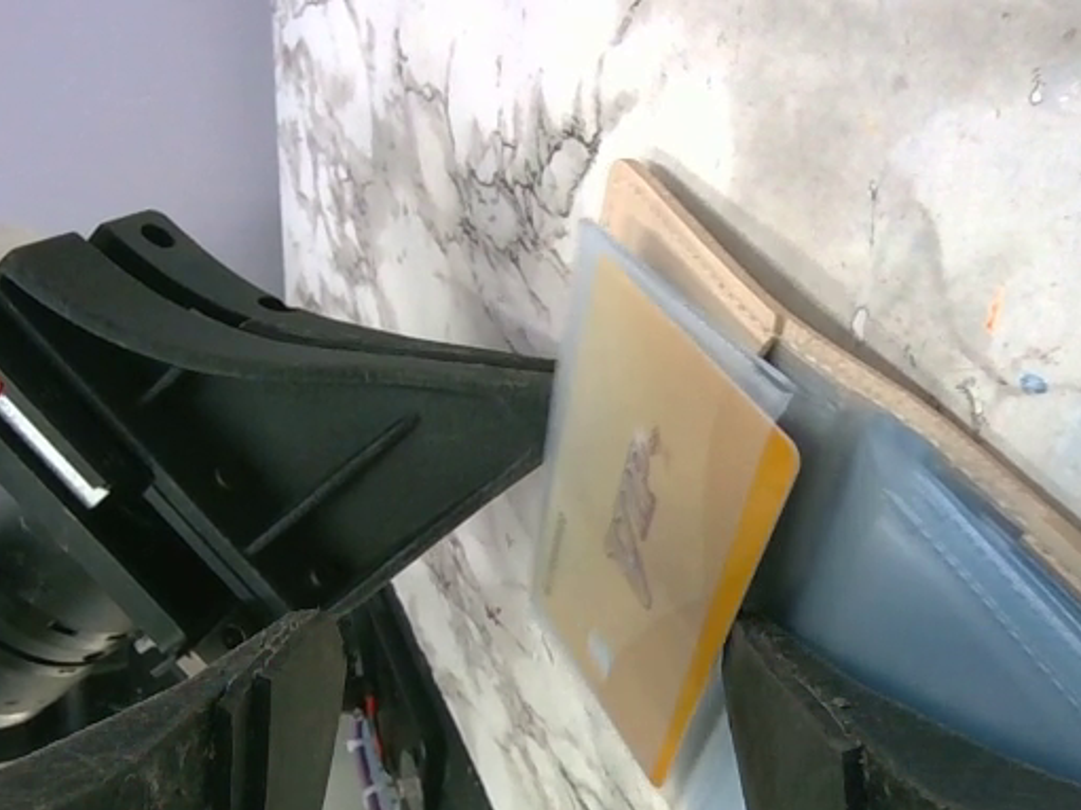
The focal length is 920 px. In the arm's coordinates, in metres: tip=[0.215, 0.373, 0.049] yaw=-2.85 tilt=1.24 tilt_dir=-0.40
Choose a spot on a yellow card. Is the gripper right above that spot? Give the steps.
Yellow card: at (654, 529)
Spot straight below the gripper: (667, 607)
Error right in the picture ≈ -0.003 m
Error up in the picture ≈ 0.014 m
Picture right, in the arm's axes = (cos(yaw), sin(yaw)) = (cos(-2.85), sin(-2.85)) = (-0.958, -0.287)
Picture up, in the arm's axes = (-sin(yaw), cos(yaw)) = (0.287, -0.958)
Move = error right · picture right + error up · picture up = -0.003 · (-0.958, -0.287) + 0.014 · (0.287, -0.958) = (0.007, -0.013) m
New position = tip + move = (0.215, 0.373) + (0.007, -0.013) = (0.222, 0.360) m
Distance to move = √(0.007² + (-0.013)²) = 0.015 m
Lined up (within 0.02 m)? 0.015 < 0.02, so yes
